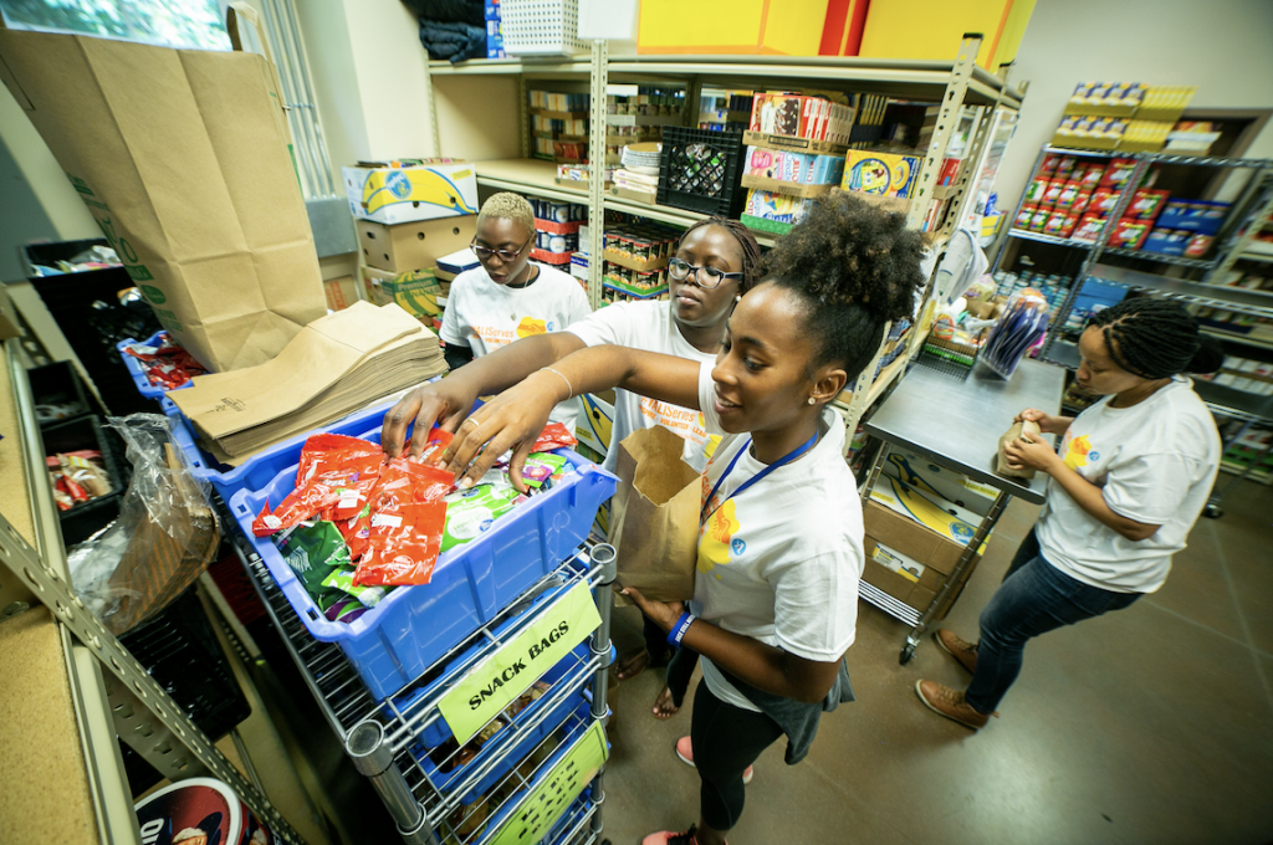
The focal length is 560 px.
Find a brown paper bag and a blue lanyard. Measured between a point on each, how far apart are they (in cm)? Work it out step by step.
Brown paper bag: at (655, 516), depth: about 88.0 cm
Blue lanyard: at (751, 479), depth: about 92.5 cm
Difference in the image plane: about 16.7 cm
Depth difference = 92.5 - 88.0 = 4.5 cm
Straight-line distance = sqrt(difference in the image plane^2 + depth difference^2) = sqrt(16.7^2 + 4.5^2) = 17.3 cm
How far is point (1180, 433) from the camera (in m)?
1.24
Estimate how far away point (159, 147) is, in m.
0.86
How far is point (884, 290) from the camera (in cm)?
82.8
